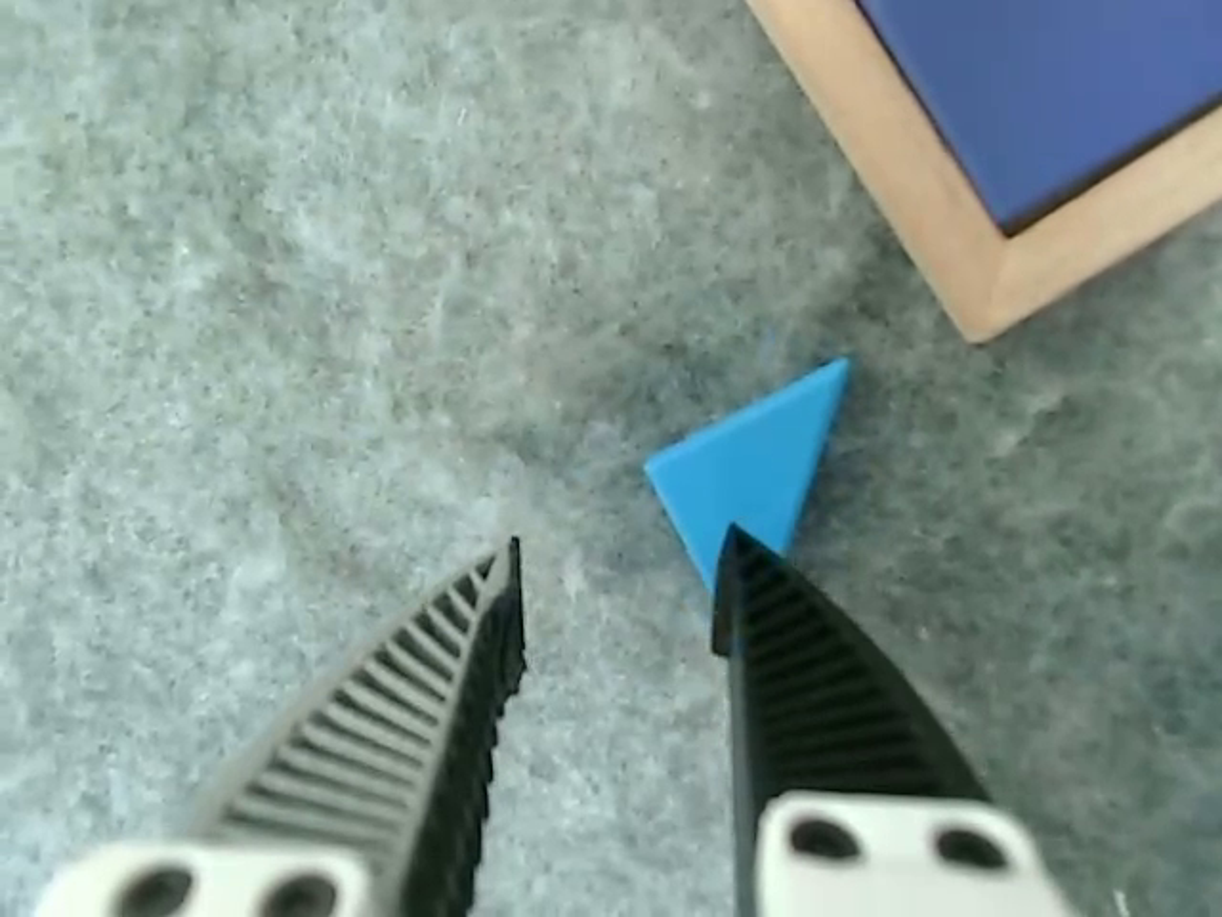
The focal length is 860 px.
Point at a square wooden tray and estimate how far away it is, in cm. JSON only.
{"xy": [990, 277], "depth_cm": 12.3}
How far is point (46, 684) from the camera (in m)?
0.169
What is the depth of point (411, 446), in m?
0.150
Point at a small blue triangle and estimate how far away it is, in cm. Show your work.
Pixel: (745, 469)
Edges: (743, 410), (798, 517)
Size in the image = √((798 - 743)² + (517 - 410)²) = 120 px
Physical size ≈ 1.8 cm
Depth = focal length · physical size / size in the image = 860 · 1.8 / 120 = 12.9 cm
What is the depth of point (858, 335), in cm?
13.6
